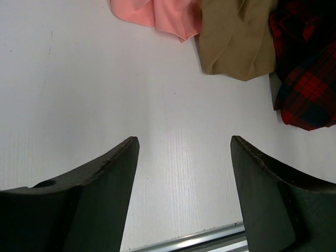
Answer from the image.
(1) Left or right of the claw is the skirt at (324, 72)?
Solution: Right.
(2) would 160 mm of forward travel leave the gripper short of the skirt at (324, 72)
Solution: Yes.
